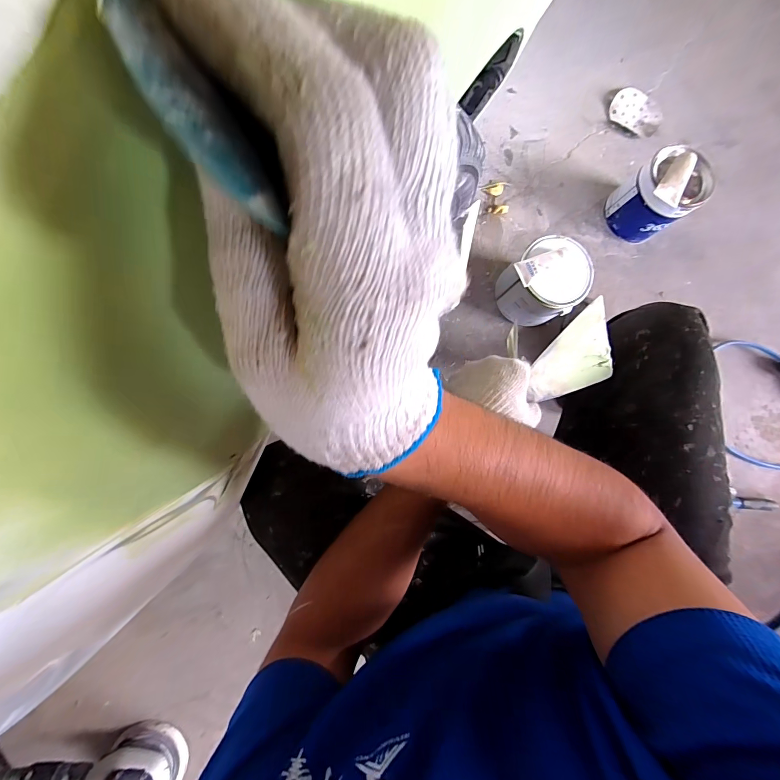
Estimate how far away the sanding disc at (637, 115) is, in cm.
97.7
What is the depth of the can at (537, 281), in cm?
79.4
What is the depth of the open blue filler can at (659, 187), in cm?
85.5
